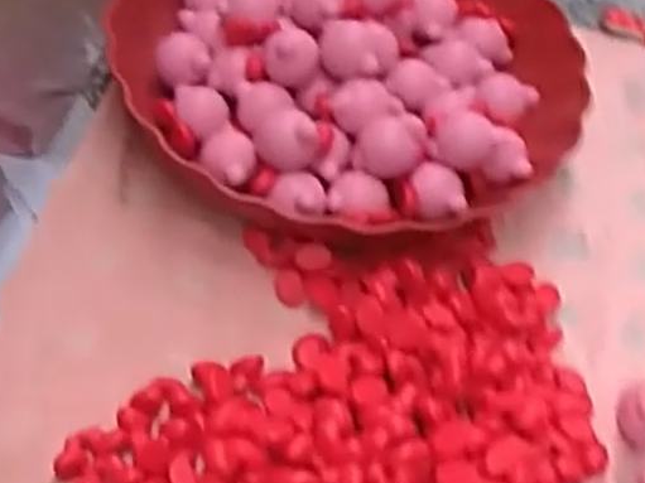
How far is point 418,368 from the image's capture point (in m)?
0.43

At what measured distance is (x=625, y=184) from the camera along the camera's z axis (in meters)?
0.55

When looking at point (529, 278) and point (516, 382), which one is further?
point (529, 278)

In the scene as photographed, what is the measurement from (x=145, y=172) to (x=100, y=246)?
0.04 meters

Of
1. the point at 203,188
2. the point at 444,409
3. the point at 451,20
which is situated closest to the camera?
the point at 444,409

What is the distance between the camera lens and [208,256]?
472 millimetres

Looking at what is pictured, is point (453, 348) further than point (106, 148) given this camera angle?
No

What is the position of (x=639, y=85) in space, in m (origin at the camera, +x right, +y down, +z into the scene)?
(0.183, -0.091, 0.582)

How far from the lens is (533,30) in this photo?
0.55 m

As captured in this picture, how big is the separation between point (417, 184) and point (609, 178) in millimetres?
124

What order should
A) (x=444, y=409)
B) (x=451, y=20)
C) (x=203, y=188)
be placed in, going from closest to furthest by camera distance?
1. (x=444, y=409)
2. (x=203, y=188)
3. (x=451, y=20)

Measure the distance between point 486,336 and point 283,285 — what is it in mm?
96

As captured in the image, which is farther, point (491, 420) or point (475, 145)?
point (475, 145)

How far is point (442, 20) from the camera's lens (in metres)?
0.56

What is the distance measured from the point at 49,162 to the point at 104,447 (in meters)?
0.17

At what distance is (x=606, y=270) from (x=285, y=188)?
174 mm

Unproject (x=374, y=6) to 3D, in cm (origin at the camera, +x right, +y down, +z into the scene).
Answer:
(2.8, -12.9, 53.5)

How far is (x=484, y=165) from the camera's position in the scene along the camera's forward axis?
0.49 metres

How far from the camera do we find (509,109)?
532 millimetres

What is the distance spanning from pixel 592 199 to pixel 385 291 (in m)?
0.15

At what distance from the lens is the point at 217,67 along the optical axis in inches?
19.67

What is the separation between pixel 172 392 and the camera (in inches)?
16.08

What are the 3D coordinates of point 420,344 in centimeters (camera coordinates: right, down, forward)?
(4.2, 4.5, 43.0)
